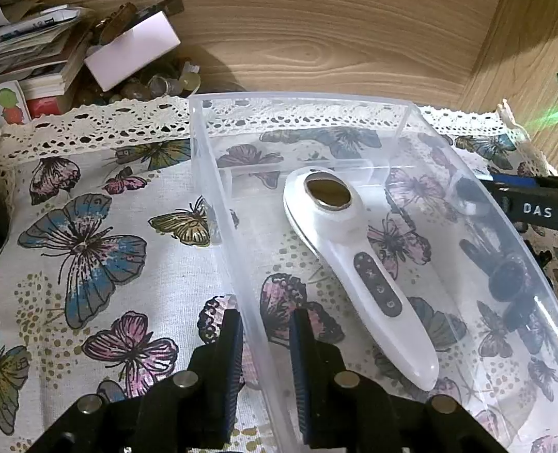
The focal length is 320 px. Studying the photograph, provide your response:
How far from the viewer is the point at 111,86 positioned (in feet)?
0.672

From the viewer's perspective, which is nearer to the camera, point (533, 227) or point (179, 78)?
point (179, 78)

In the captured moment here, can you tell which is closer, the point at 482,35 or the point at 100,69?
the point at 100,69

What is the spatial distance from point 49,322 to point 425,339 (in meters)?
0.211

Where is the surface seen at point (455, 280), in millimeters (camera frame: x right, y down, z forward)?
(130, 38, 205)

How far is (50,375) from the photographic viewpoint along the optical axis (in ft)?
0.392

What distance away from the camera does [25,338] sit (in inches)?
5.02

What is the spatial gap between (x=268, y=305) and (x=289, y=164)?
0.369 feet

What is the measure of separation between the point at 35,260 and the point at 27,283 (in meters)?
0.016

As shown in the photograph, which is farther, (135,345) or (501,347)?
(501,347)

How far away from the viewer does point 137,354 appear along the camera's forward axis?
0.458 ft

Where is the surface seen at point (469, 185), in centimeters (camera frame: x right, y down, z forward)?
(11.9, -2.6, 17.1)

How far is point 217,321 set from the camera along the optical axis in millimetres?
160

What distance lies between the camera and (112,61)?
0.194 metres

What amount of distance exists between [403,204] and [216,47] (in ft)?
0.779

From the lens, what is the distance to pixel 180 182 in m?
0.219

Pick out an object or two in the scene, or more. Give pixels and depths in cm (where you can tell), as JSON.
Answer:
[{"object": "butterfly-print cloth", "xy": [87, 246], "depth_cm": 17.1}, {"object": "clear plastic bin", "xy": [402, 112]}]

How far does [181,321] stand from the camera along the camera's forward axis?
0.156 m
